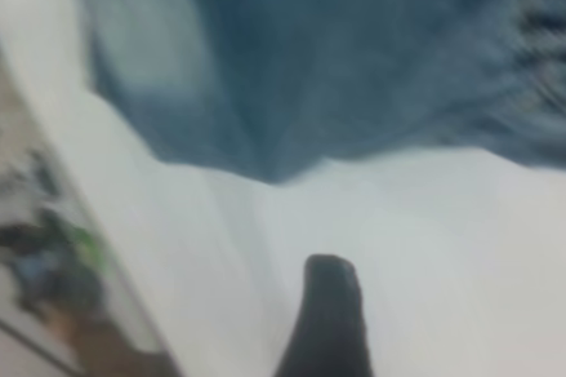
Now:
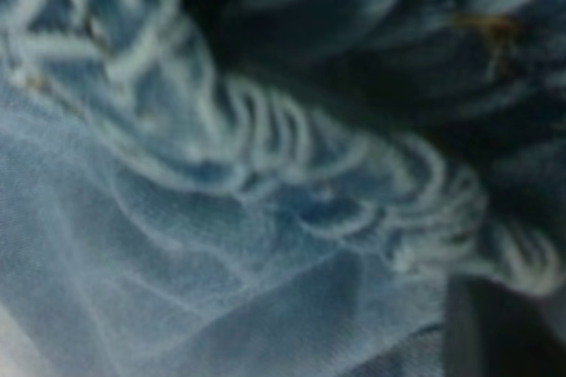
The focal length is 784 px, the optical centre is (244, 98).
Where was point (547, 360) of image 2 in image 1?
on the gripper
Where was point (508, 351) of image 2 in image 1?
on the gripper
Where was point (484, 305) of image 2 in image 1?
on the gripper
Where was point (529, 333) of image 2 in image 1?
on the gripper
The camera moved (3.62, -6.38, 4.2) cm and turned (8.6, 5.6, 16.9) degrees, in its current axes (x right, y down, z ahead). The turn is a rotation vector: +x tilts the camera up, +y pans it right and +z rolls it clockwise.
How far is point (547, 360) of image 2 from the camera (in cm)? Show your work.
Match in image 1: it moves with the camera, so can't triangulate
Estimated depth ≈ 9.2 cm
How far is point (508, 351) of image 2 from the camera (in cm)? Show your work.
Match in image 1: it moves with the camera, so can't triangulate
Estimated depth ≈ 9.4 cm
